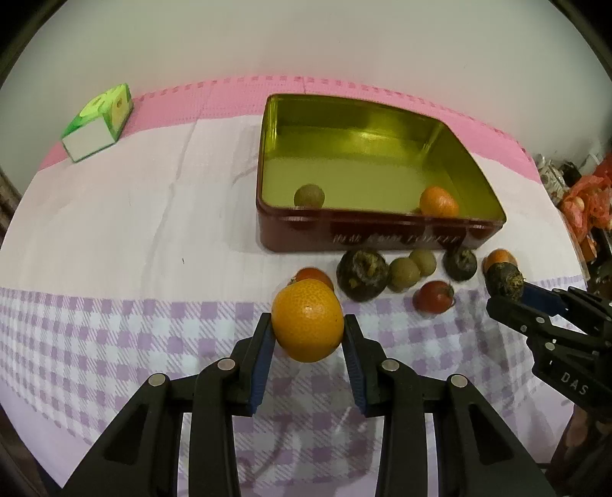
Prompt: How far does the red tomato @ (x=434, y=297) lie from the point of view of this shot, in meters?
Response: 0.156 meters

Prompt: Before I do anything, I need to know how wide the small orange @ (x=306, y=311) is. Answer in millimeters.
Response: 33 millimeters

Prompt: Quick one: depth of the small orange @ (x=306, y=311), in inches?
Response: 4.0 inches

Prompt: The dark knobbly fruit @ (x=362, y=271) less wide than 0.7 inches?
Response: No

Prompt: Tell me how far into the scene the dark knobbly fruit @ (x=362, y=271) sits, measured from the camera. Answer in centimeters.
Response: 16.0 centimeters

